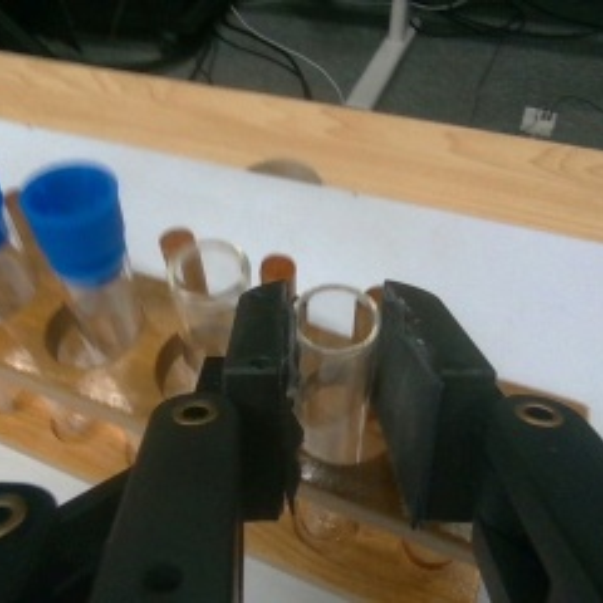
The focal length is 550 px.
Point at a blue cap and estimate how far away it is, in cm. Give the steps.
Pixel: (69, 199)
Endpoints: (65, 167), (83, 284)
Apparent size = √((83 - 65)² + (284 - 167)²) = 118 px
Real size ≈ 2.1 cm
Distance from the camera = focal length × real size / apparent size = 550 × 2.1 / 118 = 9.8 cm
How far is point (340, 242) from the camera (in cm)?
25.2
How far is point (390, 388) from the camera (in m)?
0.088
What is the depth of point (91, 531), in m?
0.062
